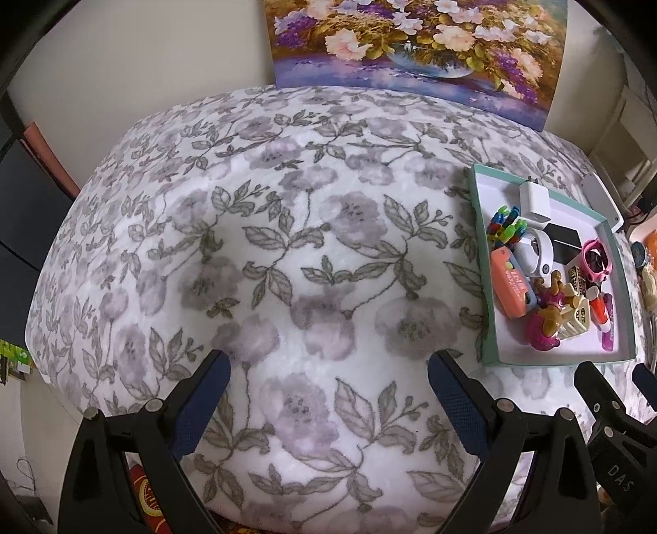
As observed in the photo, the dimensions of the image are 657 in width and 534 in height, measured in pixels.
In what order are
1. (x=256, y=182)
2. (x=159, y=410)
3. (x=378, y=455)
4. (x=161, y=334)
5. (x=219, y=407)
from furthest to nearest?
(x=256, y=182)
(x=161, y=334)
(x=219, y=407)
(x=378, y=455)
(x=159, y=410)

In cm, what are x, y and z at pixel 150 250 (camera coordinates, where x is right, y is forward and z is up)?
(-22.6, 26.5, 4.0)

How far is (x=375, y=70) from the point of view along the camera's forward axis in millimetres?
349

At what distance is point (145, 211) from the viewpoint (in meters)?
0.294

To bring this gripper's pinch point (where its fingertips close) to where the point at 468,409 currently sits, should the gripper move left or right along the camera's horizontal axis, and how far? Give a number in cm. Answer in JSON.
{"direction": "right", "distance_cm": 4.9}

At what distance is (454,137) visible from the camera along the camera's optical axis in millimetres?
303

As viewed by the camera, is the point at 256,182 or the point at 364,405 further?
the point at 256,182

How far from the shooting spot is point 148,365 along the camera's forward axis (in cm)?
20.8

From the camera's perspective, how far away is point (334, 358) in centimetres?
20.3

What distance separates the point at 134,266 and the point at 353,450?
326 millimetres

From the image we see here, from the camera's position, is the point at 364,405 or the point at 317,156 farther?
the point at 317,156

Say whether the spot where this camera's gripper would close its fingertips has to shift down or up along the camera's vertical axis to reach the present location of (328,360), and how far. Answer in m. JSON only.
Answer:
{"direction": "down", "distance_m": 0.030}

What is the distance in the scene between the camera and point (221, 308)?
228 mm

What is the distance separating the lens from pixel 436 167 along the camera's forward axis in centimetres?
27.6

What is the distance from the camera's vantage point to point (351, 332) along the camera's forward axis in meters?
0.210

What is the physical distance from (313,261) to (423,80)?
1.397 feet

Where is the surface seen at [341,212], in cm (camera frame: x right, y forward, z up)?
(1.5, 26.0, 7.4)

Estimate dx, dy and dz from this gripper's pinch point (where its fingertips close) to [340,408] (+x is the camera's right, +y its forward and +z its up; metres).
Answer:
(0.011, 0.055, -0.067)

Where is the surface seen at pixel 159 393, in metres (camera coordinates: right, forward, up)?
(-0.171, 0.196, -0.113)

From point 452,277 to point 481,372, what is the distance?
9.5 centimetres

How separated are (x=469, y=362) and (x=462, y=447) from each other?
79 mm

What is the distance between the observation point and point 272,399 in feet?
0.628

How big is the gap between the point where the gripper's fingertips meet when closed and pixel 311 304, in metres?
0.095

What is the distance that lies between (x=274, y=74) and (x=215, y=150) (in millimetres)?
280

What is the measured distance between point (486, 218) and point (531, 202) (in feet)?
0.223

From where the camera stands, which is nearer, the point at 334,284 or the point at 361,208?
the point at 334,284

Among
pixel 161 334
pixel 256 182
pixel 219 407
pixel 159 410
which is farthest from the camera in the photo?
pixel 256 182
